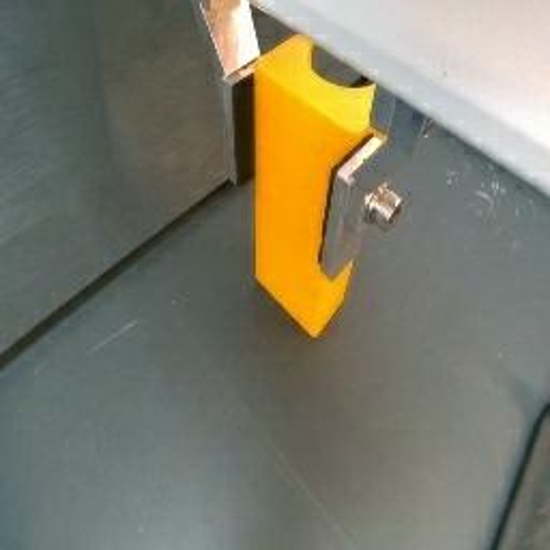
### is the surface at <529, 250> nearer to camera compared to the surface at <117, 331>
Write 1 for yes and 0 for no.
0

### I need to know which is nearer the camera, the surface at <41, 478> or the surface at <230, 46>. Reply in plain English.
Looking at the surface at <41, 478> and the surface at <230, 46>, what sits nearer the lens is the surface at <230, 46>.

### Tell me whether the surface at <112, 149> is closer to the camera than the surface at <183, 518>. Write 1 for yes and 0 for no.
0

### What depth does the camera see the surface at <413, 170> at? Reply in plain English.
The camera is separated from the surface at <413, 170> by 25.9 cm.

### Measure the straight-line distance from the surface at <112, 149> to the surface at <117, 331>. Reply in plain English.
Going straight from the surface at <112, 149> to the surface at <117, 331> covers 8.0 cm.

